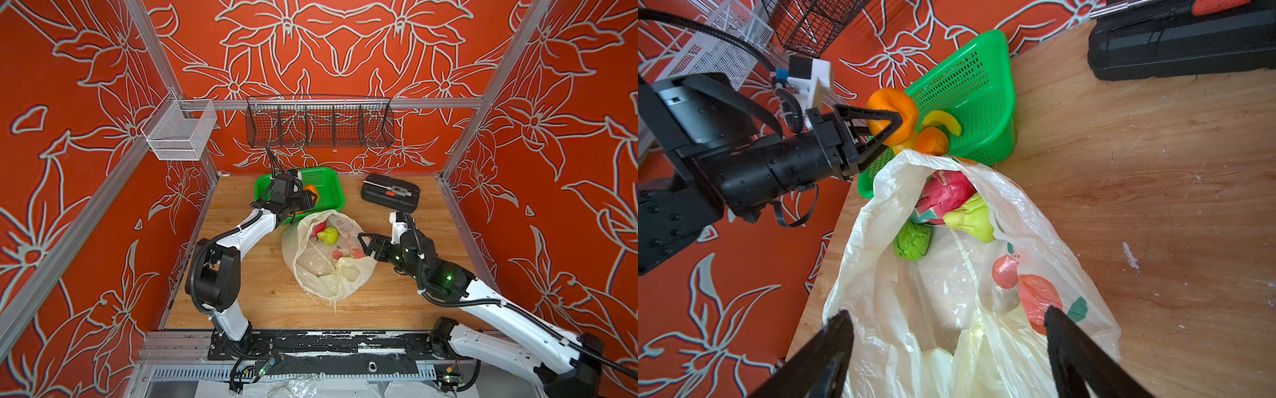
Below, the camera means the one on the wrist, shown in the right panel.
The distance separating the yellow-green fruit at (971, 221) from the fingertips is 9 inches.
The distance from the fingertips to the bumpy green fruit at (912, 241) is 12 inches.
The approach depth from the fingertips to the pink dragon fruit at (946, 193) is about 10 inches.
